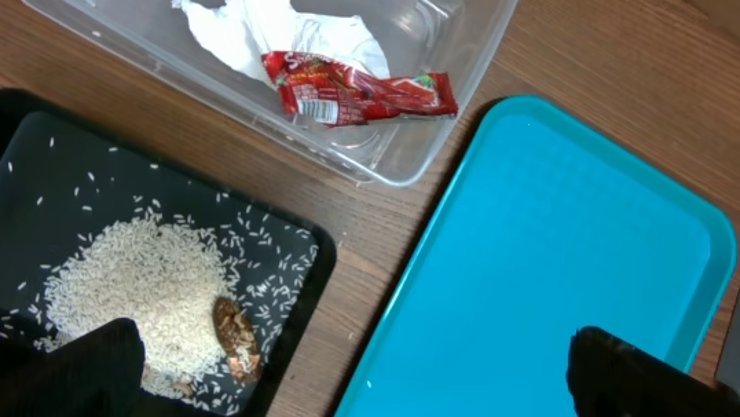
Euclidean distance to the rice at pixel (146, 274) from fingertips (centimetres) ... 30.2
measured fingertip distance to the black tray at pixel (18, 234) (centimetres) ... 34.5
